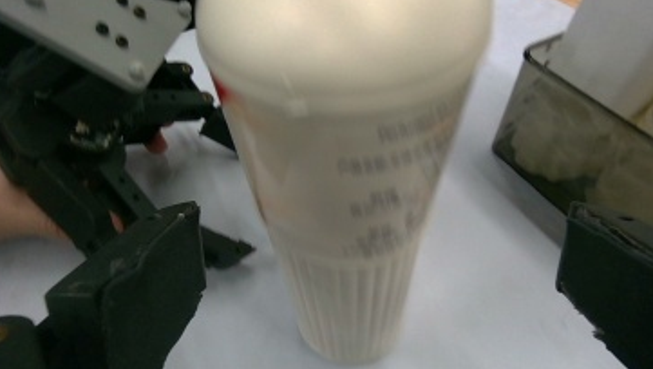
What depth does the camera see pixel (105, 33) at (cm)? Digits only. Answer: 15.1
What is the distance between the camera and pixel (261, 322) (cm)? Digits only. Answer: 20.6
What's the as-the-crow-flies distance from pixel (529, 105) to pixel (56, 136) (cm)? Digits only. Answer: 23.7
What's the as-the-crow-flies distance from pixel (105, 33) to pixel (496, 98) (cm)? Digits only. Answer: 26.1
